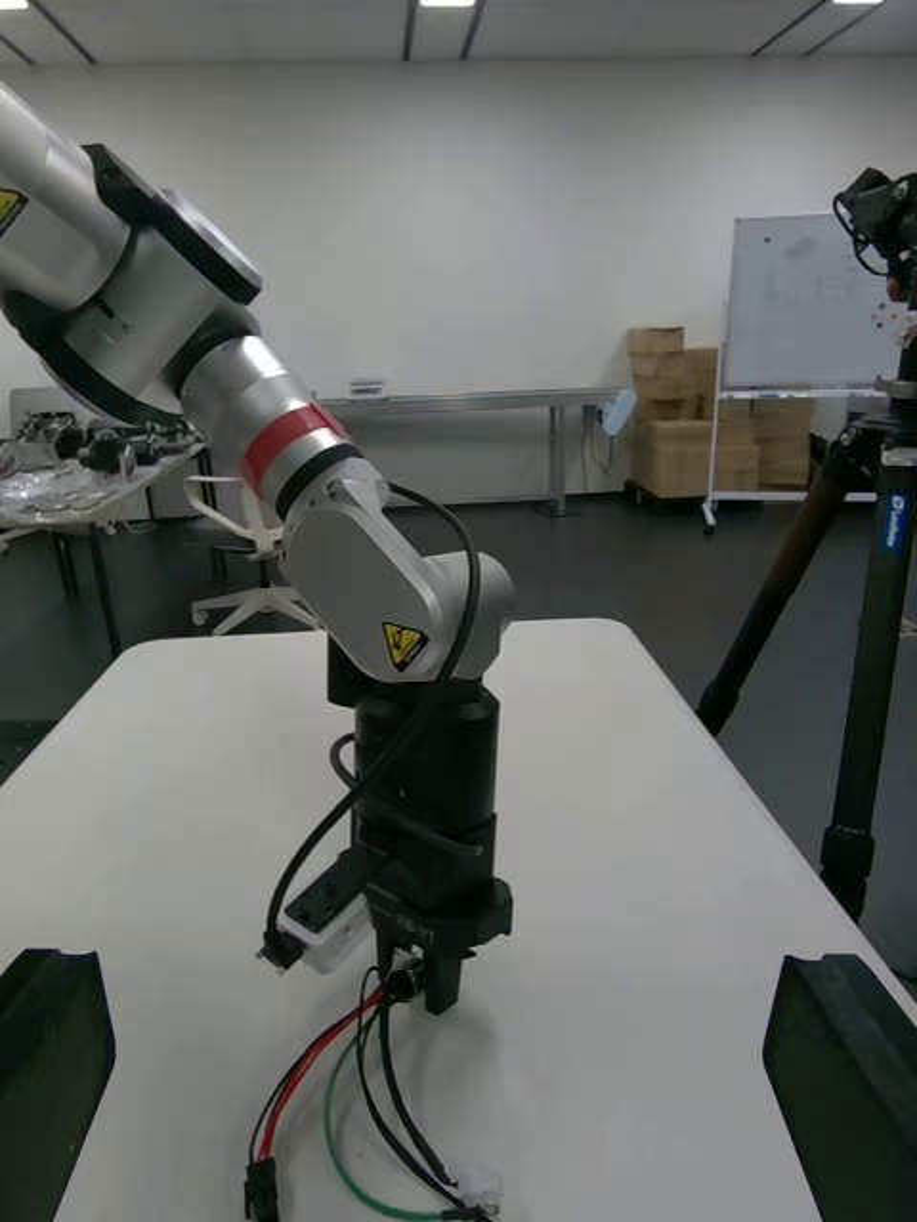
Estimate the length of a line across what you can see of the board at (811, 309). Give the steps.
Physical span: about 92.2 cm
Edges: (810, 216), (813, 388)
Span in pixels = sqrt((813 - 810)^2 + (388 - 216)^2) = 172 px
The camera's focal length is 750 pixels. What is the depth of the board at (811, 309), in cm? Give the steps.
Depth = focal length * physical span / span in pixels = 750 * 92.2 / 172 = 402.0 cm
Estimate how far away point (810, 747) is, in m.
2.40
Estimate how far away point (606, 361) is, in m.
5.08
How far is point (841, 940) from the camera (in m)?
0.52
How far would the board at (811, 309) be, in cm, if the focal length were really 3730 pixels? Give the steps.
Depth = focal length * physical span / span in pixels = 3730 * 92.2 / 172 = 1999.5 cm
